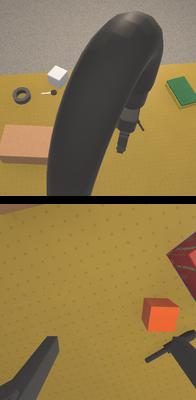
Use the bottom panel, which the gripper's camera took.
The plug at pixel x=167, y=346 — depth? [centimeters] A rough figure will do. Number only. 16
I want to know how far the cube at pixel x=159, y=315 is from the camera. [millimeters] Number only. 122
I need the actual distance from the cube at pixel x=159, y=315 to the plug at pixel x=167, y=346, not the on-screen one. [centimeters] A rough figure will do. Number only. 6
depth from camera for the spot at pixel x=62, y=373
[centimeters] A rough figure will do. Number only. 19
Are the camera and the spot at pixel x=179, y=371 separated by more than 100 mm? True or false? true
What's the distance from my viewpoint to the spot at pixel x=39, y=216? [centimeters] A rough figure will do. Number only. 13
